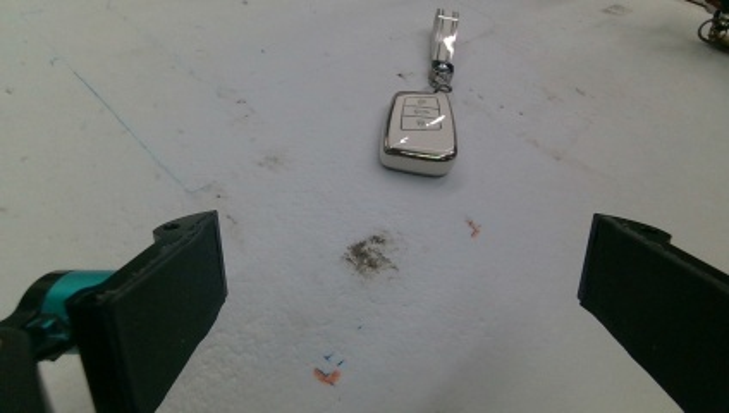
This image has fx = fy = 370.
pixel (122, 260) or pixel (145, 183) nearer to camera pixel (122, 260)
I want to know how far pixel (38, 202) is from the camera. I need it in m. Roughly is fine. 0.16 metres
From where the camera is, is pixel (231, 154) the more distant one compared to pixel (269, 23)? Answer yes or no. no
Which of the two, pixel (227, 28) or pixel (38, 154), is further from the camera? pixel (227, 28)
